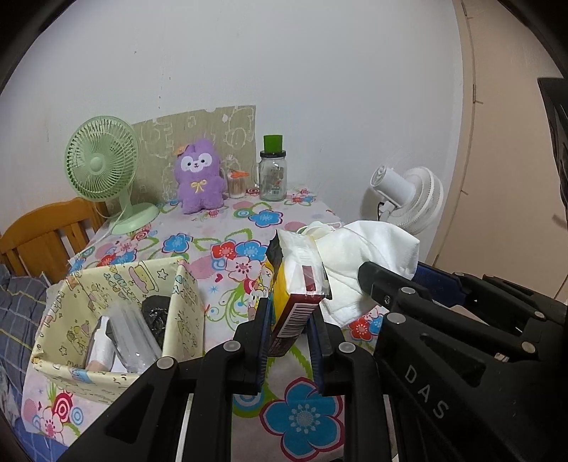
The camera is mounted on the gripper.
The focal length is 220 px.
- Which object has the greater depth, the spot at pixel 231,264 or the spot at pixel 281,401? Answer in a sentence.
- It's the spot at pixel 231,264.
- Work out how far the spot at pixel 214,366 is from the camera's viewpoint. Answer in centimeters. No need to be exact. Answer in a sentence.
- It's about 6 cm away.
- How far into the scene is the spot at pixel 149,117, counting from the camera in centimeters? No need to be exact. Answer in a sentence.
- It's about 48 cm away.
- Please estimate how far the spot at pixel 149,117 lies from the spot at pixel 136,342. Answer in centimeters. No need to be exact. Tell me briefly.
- Looks like 64 cm.
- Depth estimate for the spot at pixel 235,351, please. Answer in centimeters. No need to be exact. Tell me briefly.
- 7 cm, roughly.
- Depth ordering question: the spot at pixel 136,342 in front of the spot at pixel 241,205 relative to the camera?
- Yes
